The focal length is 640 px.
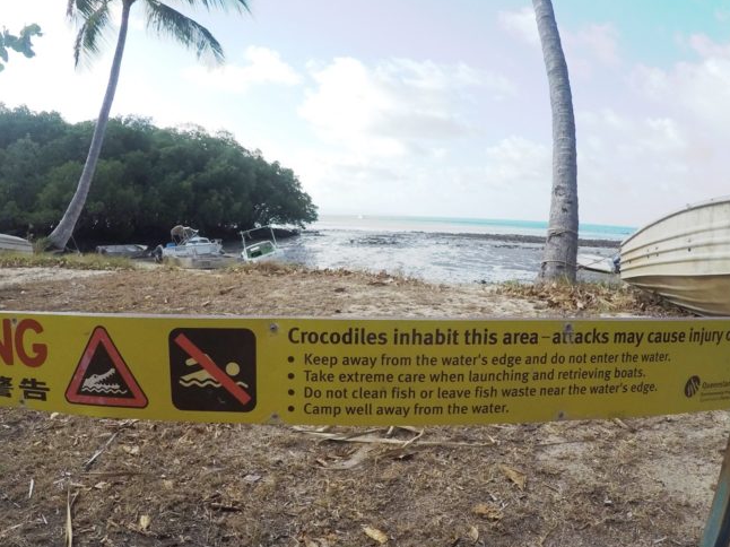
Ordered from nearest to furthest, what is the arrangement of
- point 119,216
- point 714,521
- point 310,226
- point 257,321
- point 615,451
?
point 257,321 < point 714,521 < point 615,451 < point 119,216 < point 310,226

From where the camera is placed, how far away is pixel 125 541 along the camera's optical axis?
8.24ft

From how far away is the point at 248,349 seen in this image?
77.7 inches

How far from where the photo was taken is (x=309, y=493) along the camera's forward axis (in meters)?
2.92

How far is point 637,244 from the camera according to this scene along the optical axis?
7.48 m

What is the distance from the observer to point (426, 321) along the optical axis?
78.5 inches

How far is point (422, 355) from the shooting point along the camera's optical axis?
2.02 m

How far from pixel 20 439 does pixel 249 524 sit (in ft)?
5.39

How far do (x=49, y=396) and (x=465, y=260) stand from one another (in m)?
25.1

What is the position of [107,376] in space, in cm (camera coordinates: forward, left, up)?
(201, 84, -34)

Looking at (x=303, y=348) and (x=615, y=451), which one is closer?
(x=303, y=348)

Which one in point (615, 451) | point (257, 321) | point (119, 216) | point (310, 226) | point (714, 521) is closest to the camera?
point (257, 321)

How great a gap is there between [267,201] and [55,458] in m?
48.2

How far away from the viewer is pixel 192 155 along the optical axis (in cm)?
4323

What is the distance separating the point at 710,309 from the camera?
20.8ft

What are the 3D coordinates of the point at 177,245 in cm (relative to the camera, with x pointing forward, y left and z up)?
(2229, 670, 97)

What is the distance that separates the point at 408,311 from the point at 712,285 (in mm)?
2835

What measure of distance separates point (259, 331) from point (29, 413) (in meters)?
2.59

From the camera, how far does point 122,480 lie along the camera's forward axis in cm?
299

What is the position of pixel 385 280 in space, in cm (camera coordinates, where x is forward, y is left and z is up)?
(731, -22, -9)

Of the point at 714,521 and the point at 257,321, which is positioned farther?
the point at 714,521

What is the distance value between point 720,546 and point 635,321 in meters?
1.04

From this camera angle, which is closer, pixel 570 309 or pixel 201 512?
pixel 201 512
